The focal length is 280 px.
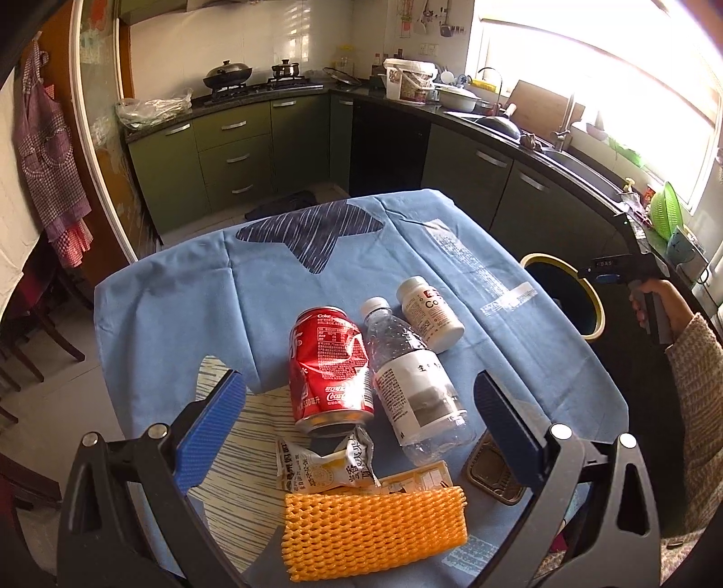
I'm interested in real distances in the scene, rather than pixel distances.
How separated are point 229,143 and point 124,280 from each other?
138.3 cm

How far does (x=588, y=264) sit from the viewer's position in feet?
2.06

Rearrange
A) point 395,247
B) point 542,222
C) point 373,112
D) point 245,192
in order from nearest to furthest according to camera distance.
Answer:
point 395,247
point 542,222
point 373,112
point 245,192

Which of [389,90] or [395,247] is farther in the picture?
[389,90]

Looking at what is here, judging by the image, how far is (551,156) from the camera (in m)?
0.82

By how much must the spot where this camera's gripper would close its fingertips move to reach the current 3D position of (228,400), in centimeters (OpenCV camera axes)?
(-5.0, 0.5, -3.7)

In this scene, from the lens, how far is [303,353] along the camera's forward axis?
22.5 cm

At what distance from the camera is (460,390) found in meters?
0.26

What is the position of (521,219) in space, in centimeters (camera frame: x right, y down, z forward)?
(54.5, -26.1, 79.4)

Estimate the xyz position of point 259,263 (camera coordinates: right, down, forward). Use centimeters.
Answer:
(-13.7, -4.6, 36.5)

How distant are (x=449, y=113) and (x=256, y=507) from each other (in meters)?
1.30

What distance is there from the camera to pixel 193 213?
4.855ft

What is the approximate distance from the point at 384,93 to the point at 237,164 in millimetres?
953

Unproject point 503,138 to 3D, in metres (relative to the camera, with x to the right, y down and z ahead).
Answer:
(0.493, -0.540, 0.744)

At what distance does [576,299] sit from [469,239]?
13.10 inches

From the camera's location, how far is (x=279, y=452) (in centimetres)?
19.7

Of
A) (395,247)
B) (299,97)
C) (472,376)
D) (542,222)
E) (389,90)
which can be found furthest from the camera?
(299,97)

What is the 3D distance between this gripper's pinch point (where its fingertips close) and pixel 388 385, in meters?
0.10

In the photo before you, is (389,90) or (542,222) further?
(389,90)

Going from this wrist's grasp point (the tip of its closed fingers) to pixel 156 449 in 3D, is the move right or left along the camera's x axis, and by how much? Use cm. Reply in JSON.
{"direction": "left", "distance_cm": 5.8}

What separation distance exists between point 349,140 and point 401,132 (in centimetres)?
47.9

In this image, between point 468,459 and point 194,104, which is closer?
point 468,459

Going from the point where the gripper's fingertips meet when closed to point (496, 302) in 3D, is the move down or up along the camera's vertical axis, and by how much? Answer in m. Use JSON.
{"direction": "up", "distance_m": 0.027}

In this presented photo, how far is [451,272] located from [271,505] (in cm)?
35.8

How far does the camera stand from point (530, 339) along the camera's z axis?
310 millimetres

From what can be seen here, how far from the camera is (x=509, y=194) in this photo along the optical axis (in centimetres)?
79.7

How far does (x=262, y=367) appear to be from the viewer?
0.884ft
